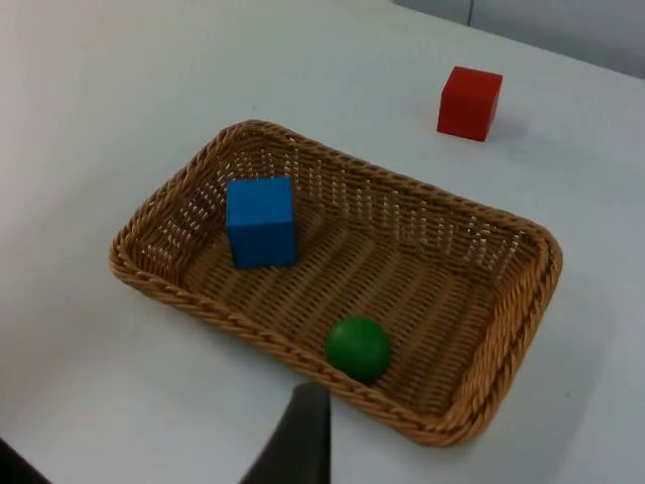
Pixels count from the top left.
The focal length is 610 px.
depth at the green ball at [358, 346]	41 cm.
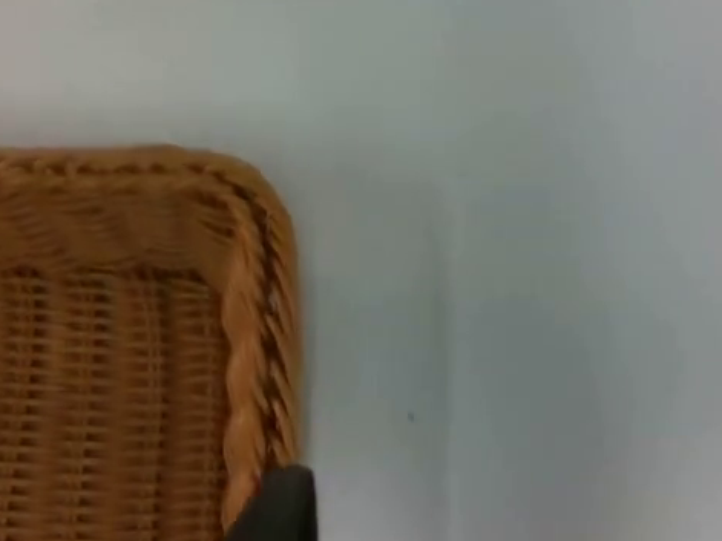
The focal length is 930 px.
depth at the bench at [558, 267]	36 cm.
